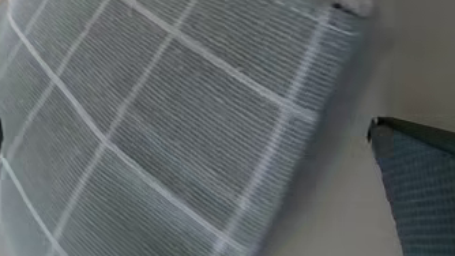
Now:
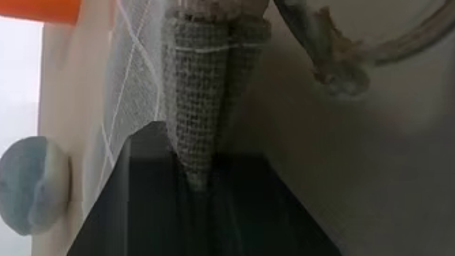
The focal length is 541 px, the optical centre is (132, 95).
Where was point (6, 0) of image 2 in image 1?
out of view
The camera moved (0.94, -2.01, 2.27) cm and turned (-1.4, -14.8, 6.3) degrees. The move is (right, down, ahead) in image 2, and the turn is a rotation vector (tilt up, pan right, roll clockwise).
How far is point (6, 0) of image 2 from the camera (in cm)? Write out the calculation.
Same point in image 1: out of view, so can't triangulate
Depth: about 49.7 cm
